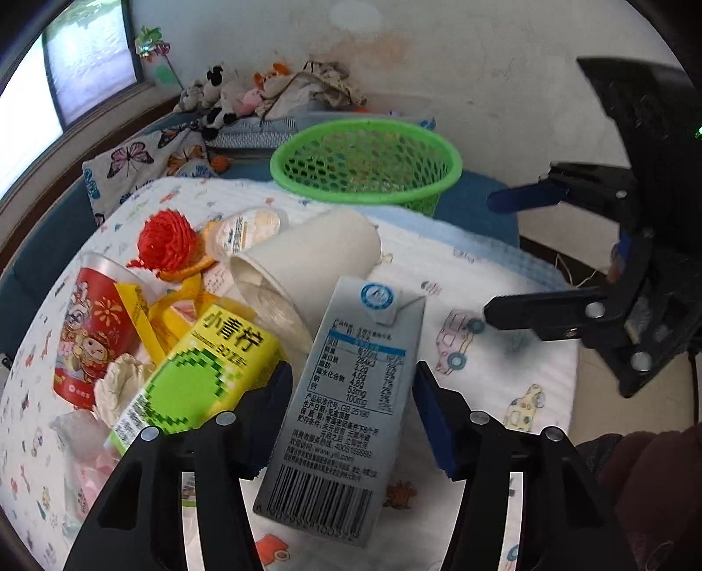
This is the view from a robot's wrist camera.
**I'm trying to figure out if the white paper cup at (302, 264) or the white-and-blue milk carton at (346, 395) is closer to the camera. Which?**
The white-and-blue milk carton

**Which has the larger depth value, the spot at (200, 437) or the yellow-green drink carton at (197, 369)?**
The yellow-green drink carton at (197, 369)

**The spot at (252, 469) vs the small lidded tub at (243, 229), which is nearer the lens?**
The spot at (252, 469)

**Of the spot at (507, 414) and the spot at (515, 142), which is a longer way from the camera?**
The spot at (515, 142)

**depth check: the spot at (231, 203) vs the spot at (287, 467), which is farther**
The spot at (231, 203)

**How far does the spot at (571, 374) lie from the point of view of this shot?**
14.5 centimeters

